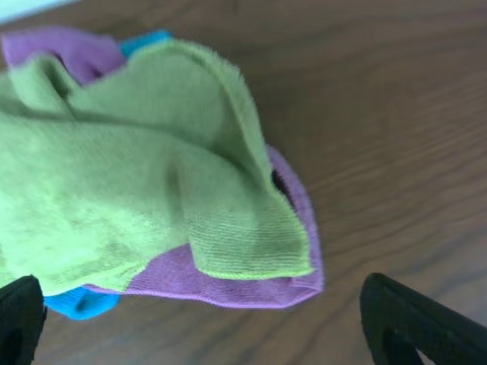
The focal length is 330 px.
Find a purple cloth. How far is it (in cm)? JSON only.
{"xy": [88, 52], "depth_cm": 18.1}
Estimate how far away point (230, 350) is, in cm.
23.1
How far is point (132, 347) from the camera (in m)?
0.233
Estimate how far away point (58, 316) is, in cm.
23.8
